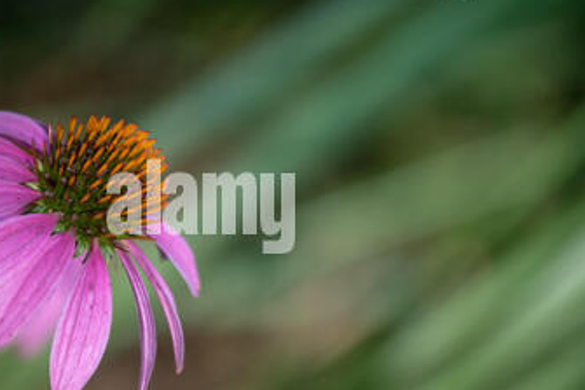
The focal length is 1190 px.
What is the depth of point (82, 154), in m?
0.279
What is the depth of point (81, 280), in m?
0.261
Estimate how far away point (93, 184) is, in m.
0.273
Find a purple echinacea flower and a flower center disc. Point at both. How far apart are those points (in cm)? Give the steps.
Purple echinacea flower: pixel (41, 231), depth: about 25.8 cm
Flower center disc: pixel (93, 174), depth: about 27.6 cm
Difference in the image plane: about 1.6 cm
Depth difference = 27.6 - 25.8 = 1.8 cm
Total distance = sqrt(difference in the image plane^2 + depth difference^2) = sqrt(1.6^2 + 1.8^2) = 2.4 cm
